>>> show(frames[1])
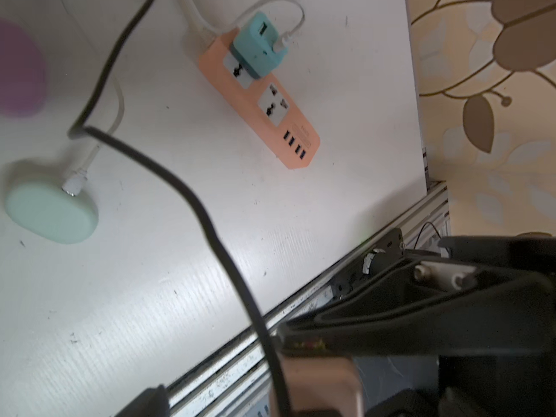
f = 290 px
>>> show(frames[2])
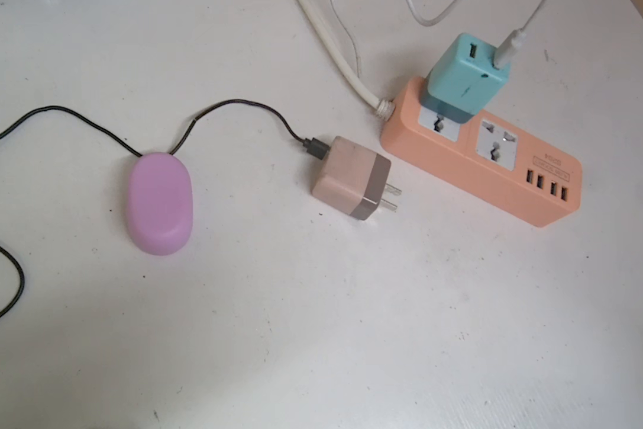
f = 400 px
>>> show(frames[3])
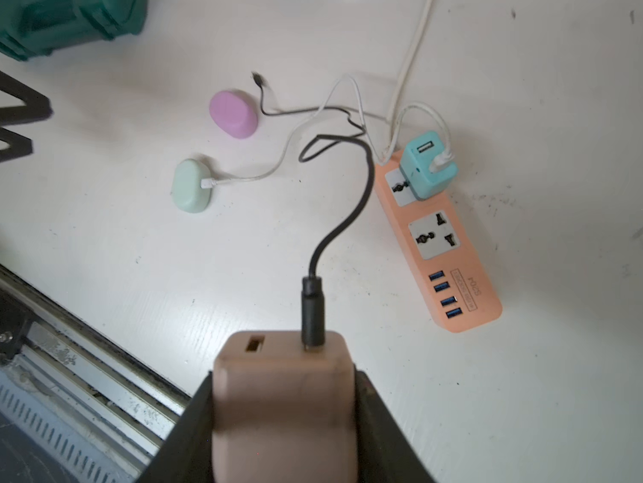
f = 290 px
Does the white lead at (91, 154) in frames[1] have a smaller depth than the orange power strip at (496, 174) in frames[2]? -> Yes.
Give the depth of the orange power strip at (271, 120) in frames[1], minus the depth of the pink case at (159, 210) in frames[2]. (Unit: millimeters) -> 93 millimeters.
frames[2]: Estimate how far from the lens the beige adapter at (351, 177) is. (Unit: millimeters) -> 273 millimeters.
